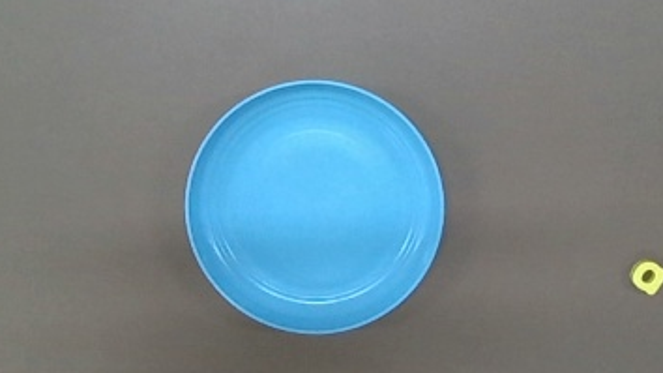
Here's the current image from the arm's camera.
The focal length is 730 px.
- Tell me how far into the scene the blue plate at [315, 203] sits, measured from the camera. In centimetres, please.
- ~57.4 cm
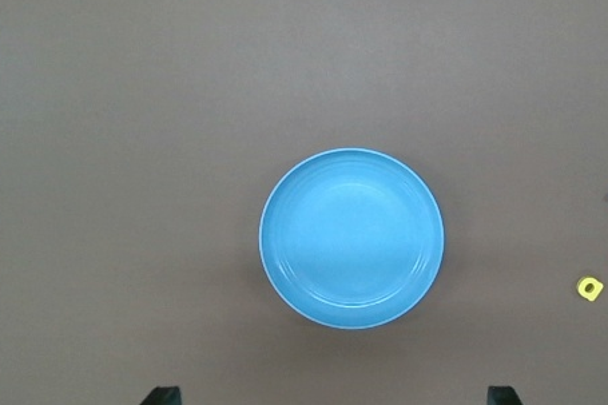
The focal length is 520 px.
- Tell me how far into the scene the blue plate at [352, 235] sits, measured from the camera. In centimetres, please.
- ~57.4 cm
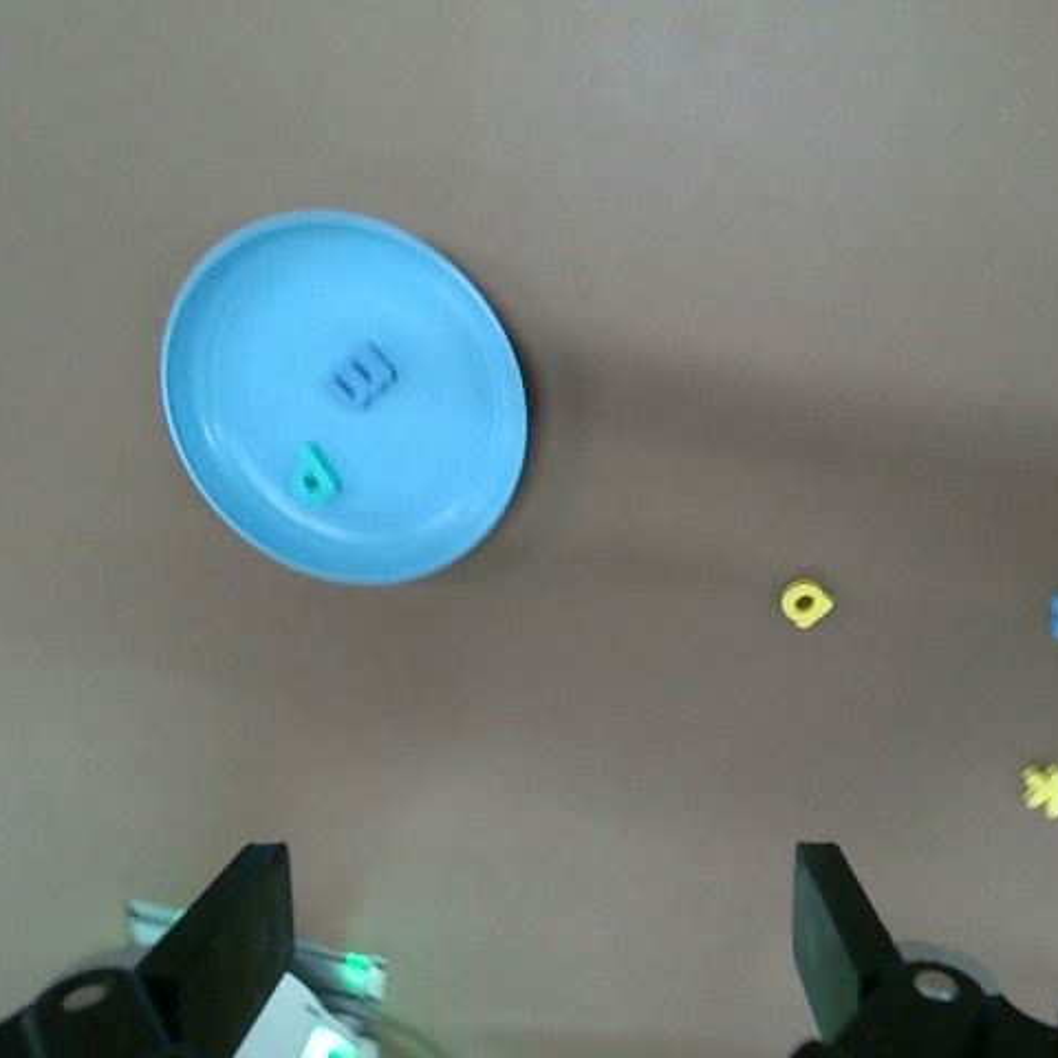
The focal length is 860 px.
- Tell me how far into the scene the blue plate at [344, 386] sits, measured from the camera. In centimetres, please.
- ~46.4 cm
